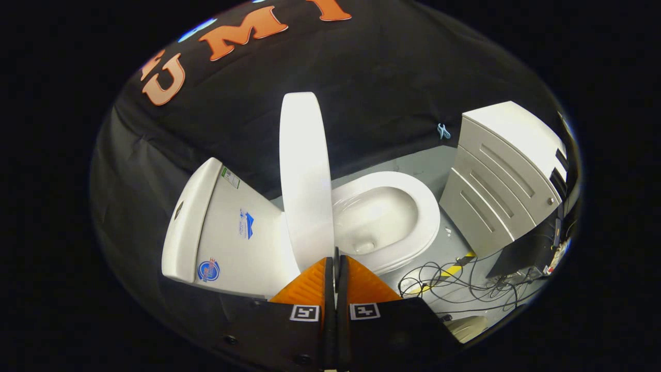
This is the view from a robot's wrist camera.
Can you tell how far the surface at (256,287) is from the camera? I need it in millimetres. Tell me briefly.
I'd say 293 mm.
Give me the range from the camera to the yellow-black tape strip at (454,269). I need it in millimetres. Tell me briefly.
581 mm from the camera.
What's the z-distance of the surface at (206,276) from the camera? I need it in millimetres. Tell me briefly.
I'd say 196 mm.
